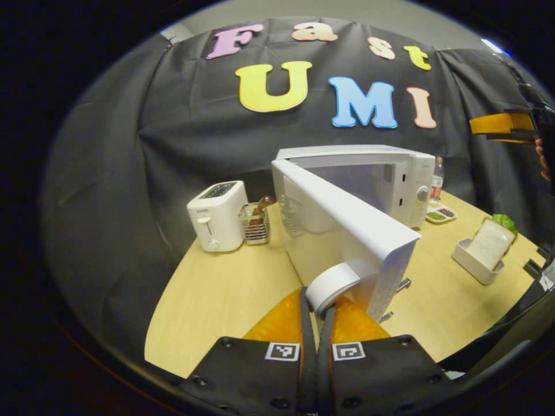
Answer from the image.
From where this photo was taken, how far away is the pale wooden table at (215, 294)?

36.4 centimeters

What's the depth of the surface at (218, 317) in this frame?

29.9 centimeters

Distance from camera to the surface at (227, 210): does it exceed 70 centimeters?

nope

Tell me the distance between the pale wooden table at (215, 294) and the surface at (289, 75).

94.9 centimeters

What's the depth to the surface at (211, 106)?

65.3 centimeters

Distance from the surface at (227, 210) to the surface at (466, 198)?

140.2 centimeters

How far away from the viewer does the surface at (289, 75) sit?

63.2 centimeters

